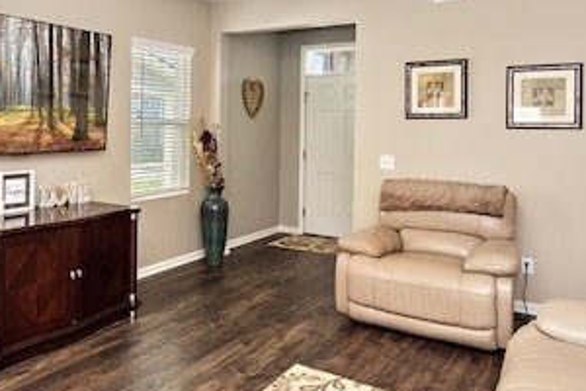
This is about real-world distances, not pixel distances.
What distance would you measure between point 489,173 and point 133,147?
114 inches

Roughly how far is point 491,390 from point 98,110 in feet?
10.4

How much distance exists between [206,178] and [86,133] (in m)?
1.70

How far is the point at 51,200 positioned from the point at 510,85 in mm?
3558

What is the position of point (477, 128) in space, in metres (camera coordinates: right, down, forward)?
(1.41, -0.56, 4.85)

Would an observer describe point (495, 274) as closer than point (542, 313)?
No

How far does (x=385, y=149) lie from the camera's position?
5181 millimetres

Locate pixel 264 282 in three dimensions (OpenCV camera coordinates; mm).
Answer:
(-282, 740, 5211)

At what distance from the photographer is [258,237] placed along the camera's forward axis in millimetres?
6992

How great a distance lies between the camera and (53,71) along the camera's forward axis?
3868 mm

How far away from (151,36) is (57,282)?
2.47 meters

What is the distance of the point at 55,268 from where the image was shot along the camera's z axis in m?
3.44

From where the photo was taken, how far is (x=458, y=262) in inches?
165

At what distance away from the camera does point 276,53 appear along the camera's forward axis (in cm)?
705

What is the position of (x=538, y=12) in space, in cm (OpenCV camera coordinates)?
(178, -138, 456)

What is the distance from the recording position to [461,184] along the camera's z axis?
4.63 m

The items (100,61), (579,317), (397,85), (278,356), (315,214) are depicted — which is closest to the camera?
(579,317)

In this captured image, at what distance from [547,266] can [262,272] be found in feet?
7.49

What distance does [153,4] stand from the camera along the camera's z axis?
16.2 feet

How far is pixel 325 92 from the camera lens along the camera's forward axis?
23.1 ft

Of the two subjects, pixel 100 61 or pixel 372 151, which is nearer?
pixel 100 61

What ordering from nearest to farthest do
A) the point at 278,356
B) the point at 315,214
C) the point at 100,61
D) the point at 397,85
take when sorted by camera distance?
the point at 278,356
the point at 100,61
the point at 397,85
the point at 315,214
